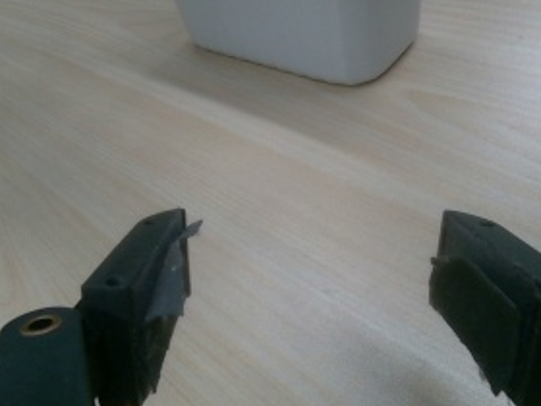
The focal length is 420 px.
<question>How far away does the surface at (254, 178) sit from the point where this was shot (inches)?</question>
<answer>7.7 inches</answer>
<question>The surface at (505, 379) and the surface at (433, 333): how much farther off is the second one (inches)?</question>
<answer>2.5 inches</answer>
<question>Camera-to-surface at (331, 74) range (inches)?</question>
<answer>8.6 inches</answer>
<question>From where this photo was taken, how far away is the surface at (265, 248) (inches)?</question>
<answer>6.7 inches</answer>
